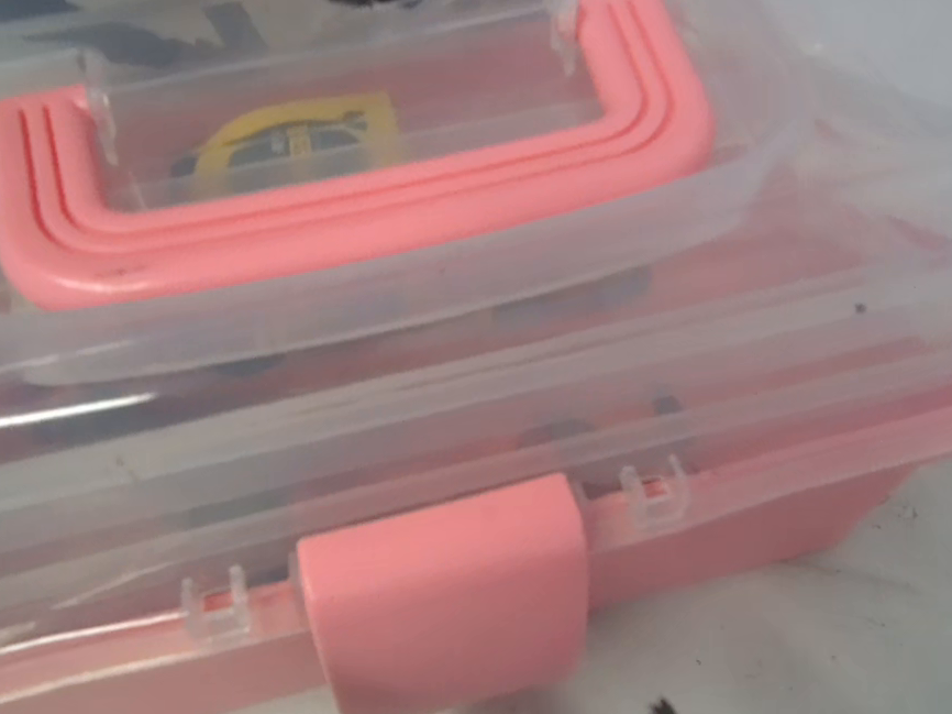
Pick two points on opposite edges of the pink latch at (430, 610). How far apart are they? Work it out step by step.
Real size ≈ 4.6 cm
Edges: (314, 640), (587, 571)
Size in the image = √((587 − 314)² + (640 − 571)²) = 282 px
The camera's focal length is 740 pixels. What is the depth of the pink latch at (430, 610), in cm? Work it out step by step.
Depth = focal length × real size ÷ size in the image = 740 × 4.6 ÷ 282 = 12.1 cm
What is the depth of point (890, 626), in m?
0.20
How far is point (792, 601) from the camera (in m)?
0.20
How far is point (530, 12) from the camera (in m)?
0.15
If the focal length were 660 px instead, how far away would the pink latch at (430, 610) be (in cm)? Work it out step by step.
Depth = focal length × real size ÷ size in the image = 660 × 4.6 ÷ 282 = 10.8 cm
